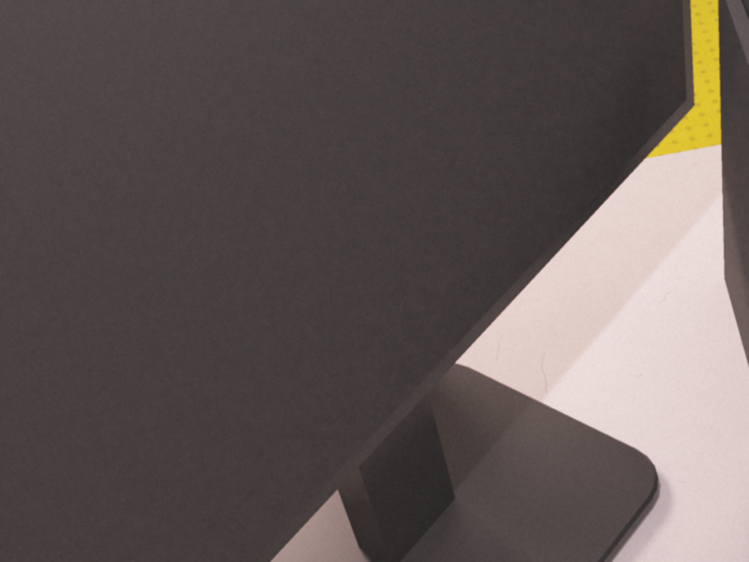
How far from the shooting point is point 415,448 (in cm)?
68.3

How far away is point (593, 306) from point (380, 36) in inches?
13.79

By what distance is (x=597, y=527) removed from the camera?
2.311 feet

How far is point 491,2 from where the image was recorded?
578mm

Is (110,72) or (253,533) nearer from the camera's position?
(110,72)

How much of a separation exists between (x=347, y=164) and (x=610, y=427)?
11.65 inches

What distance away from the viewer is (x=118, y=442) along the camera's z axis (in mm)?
496

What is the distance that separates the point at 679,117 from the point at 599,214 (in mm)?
141

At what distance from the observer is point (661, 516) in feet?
2.340

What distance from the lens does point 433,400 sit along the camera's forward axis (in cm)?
79.0

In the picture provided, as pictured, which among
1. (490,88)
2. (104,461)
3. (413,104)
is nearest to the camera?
(104,461)

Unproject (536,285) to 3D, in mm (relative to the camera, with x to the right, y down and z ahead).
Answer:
(105, 3, 855)

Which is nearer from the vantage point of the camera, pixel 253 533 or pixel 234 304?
pixel 234 304

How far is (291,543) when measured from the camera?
0.737 meters

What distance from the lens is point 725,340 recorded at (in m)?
0.791

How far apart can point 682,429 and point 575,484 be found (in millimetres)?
74

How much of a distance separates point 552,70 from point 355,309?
158 millimetres

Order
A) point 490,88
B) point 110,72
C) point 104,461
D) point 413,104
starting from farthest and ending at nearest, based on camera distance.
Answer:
point 490,88, point 413,104, point 104,461, point 110,72

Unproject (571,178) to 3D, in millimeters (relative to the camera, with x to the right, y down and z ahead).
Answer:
(103, -54, 688)

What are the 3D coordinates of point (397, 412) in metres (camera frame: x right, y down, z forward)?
(0.011, 0.064, 0.640)

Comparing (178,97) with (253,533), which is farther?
(253,533)

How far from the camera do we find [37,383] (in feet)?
1.491

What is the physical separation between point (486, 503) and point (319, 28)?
0.328 m
